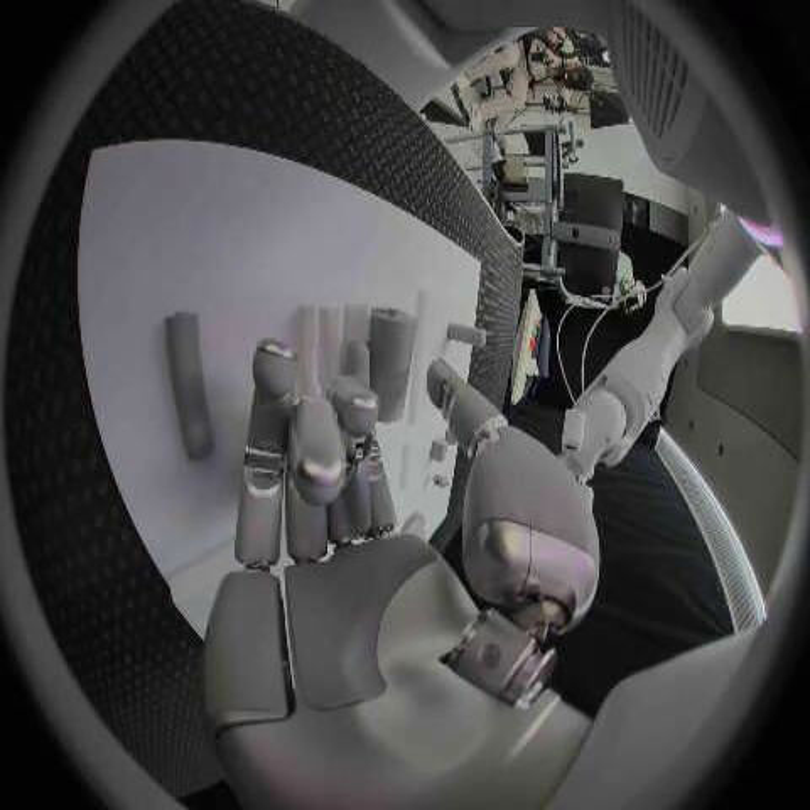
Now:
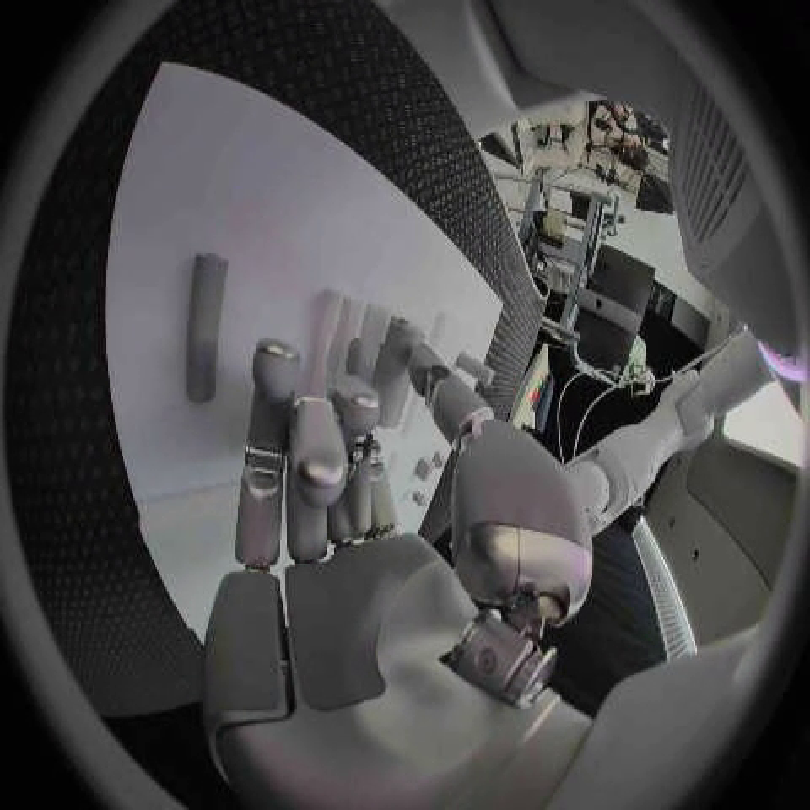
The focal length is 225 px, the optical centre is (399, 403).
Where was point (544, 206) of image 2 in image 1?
[501, 155]
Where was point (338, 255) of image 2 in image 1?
[305, 269]
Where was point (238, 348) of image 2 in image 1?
[228, 393]
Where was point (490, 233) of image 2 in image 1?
[453, 199]
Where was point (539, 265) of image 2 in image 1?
[508, 215]
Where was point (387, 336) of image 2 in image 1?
[371, 331]
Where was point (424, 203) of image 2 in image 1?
[379, 188]
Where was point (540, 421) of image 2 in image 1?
[543, 365]
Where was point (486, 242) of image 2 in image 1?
[451, 208]
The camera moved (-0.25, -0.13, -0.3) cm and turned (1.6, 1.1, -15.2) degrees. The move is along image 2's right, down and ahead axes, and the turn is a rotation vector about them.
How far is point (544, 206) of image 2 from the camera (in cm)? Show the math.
In image 1: (501, 155)
Lens distortion: too large to triangulate
Depth by eye: about 92.3 cm
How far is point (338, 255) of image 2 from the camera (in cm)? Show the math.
In image 1: (305, 269)
Lens distortion: too large to triangulate
Depth by eye: about 11.4 cm
